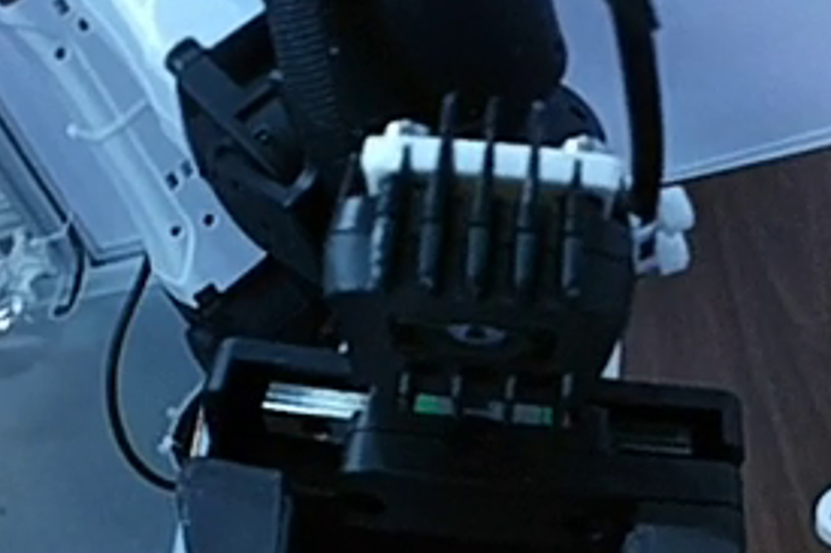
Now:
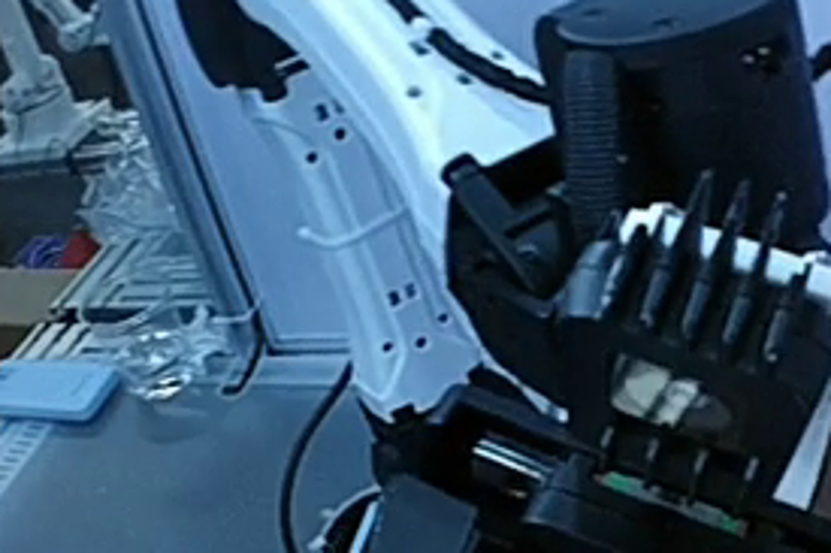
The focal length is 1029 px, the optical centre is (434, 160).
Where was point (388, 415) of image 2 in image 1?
[191, 299]
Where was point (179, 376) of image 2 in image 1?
[11, 306]
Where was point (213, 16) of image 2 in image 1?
out of view
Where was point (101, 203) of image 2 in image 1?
out of view
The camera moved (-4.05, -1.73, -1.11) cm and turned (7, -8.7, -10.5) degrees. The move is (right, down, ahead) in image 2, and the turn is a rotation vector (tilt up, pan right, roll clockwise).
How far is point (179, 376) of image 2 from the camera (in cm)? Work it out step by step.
In image 1: (11, 306)
Lens distortion: too large to triangulate
Depth by eye ≈ 86.4 cm
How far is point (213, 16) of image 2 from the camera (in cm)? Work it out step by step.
In image 1: out of view, so can't triangulate
Depth by eye ≈ 45.6 cm
